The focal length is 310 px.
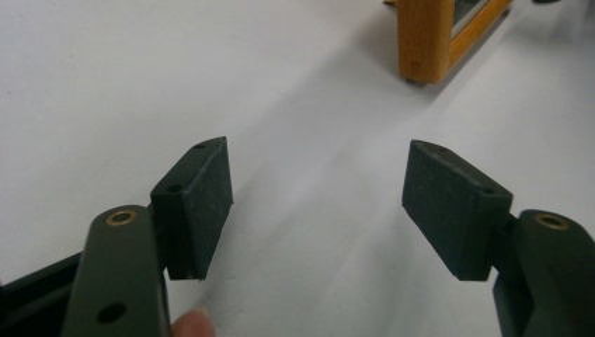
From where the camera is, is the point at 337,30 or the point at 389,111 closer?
the point at 389,111

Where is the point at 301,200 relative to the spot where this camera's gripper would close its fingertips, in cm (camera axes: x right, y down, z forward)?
(-0.3, 1.7, 1.5)

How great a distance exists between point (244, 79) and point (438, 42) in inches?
3.57

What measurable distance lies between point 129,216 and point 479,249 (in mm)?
83

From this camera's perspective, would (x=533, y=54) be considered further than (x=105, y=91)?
Yes

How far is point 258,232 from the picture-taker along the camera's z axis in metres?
0.114

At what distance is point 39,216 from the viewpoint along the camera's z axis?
108 millimetres

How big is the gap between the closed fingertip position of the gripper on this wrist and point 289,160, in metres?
0.024

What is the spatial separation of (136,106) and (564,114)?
0.216 metres

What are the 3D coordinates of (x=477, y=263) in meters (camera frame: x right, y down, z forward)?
(0.045, 0.023, 0.075)

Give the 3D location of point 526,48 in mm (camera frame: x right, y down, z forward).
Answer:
(140, -74, 185)

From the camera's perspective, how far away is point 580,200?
0.448ft

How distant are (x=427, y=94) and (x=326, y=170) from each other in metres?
0.073

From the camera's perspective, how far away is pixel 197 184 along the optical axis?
7.4 centimetres

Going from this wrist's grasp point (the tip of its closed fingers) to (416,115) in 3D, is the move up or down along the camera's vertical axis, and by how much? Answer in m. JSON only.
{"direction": "up", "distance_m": 0.022}

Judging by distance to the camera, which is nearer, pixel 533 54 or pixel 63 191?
pixel 63 191

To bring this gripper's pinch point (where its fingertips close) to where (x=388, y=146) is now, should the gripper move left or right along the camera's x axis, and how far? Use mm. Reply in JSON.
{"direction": "right", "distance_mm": 37}

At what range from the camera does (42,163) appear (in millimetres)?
118

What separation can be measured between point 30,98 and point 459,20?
0.200 metres

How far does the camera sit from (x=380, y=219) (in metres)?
0.122

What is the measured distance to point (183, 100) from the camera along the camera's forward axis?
0.140 m

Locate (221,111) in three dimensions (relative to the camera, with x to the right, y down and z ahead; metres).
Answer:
(-0.035, -0.026, 0.139)

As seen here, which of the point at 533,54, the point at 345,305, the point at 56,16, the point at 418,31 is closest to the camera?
the point at 345,305

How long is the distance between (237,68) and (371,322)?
127 millimetres

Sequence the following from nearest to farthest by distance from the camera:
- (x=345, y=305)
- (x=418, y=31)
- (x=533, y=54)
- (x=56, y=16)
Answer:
(x=345, y=305) → (x=418, y=31) → (x=56, y=16) → (x=533, y=54)

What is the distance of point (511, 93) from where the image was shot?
6.50 inches

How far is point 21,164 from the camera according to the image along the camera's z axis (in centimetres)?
11.6
